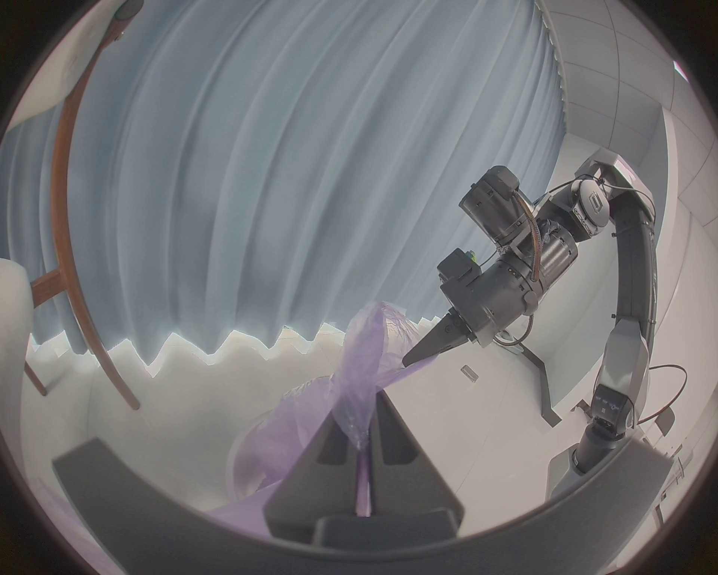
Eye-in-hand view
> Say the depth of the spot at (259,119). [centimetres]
Maybe 28.1 centimetres.
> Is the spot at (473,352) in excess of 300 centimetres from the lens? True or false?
False.
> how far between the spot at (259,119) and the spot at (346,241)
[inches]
About 15.0 inches, straight-line.
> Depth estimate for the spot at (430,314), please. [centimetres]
It's 132.6 centimetres away.
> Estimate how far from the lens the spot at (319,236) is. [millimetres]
Roughly 580 millimetres.
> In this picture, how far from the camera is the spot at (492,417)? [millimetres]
Approximately 754 millimetres.
